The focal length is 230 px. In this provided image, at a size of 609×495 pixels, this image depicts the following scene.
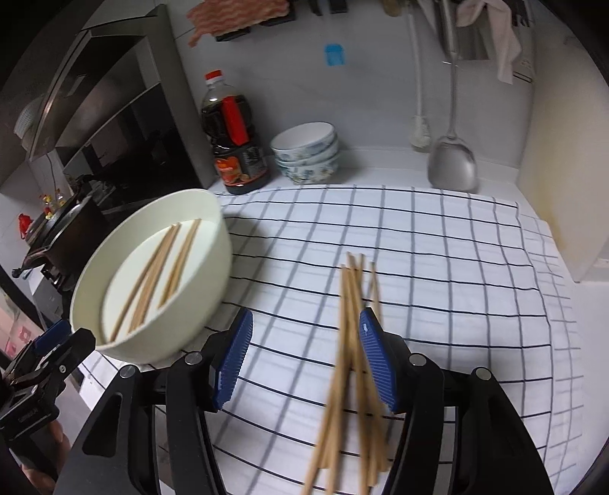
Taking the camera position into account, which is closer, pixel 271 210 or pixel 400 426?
pixel 400 426

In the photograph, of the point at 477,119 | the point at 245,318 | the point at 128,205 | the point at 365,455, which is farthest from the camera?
the point at 128,205

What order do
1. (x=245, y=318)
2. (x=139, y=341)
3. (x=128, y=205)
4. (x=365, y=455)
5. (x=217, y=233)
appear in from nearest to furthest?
(x=245, y=318) → (x=365, y=455) → (x=139, y=341) → (x=217, y=233) → (x=128, y=205)

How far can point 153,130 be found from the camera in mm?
393

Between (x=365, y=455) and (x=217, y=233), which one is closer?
(x=365, y=455)

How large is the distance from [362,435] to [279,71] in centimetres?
54.6

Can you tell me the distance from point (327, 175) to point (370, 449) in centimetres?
38.9

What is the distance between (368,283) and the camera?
25.5 cm

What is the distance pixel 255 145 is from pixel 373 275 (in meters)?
0.324

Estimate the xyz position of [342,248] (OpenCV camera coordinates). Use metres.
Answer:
(0.047, -0.016, 0.300)

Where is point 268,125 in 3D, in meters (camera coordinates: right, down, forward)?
(-0.079, -0.285, 0.434)

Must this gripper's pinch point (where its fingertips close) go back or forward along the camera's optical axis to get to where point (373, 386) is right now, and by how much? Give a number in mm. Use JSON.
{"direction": "forward", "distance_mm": 48}

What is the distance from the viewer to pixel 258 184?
1.455 feet

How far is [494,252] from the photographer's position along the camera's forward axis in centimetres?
24.1

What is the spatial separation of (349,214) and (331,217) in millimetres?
27

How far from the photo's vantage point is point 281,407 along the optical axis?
0.180 metres

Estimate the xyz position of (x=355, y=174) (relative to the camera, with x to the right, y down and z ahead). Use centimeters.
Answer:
(9.6, -16.5, 42.6)

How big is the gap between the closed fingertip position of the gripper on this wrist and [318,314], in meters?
0.115

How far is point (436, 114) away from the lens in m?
0.318

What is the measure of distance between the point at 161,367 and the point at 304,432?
0.591 ft

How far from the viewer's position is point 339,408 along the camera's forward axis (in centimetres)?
16.8

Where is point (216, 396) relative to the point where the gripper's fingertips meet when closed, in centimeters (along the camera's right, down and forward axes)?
(-3.2, 1.0, -6.3)

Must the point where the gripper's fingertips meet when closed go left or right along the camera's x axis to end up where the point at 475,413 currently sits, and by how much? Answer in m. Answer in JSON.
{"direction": "right", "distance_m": 0.053}

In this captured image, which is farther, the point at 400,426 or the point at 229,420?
the point at 229,420

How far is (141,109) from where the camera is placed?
0.349 meters

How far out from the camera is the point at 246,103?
36.0 cm

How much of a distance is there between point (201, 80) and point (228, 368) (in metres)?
0.563
